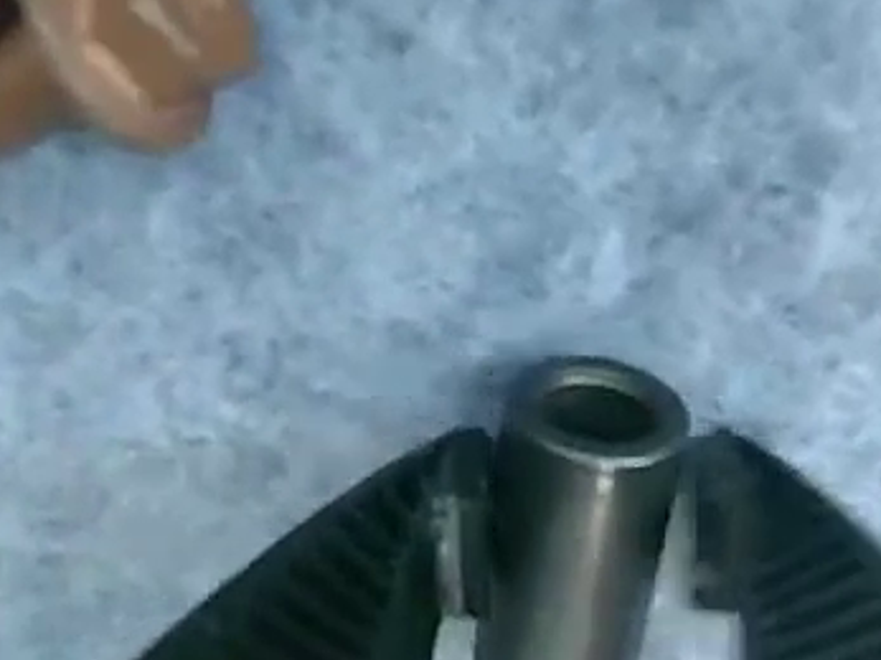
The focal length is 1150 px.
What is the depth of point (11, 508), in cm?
12.2
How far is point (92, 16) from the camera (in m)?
0.086
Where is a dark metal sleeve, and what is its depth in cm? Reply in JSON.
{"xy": [595, 430], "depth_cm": 11.0}
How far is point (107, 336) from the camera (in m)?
0.113
